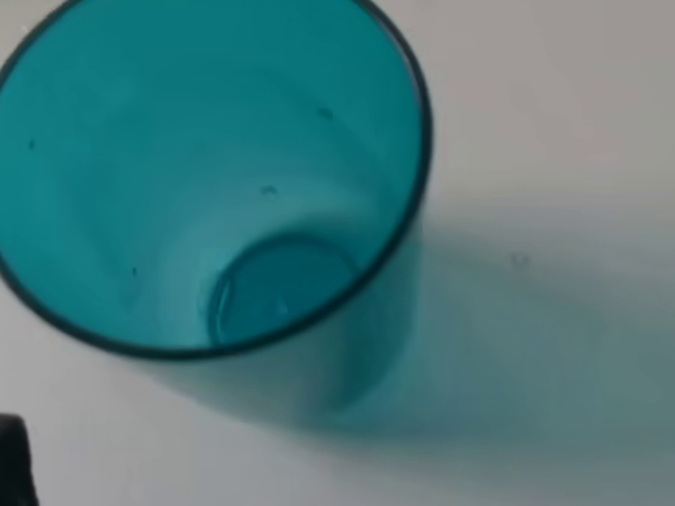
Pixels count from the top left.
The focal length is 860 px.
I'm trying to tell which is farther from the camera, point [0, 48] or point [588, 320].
Point [0, 48]
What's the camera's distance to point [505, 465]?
About 0.211 m
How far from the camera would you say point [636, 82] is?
About 0.234 m
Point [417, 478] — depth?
About 0.211 m
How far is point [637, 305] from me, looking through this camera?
About 0.219 m
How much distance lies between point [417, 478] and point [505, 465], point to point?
About 0.021 m
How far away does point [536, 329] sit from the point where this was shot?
About 0.219 m
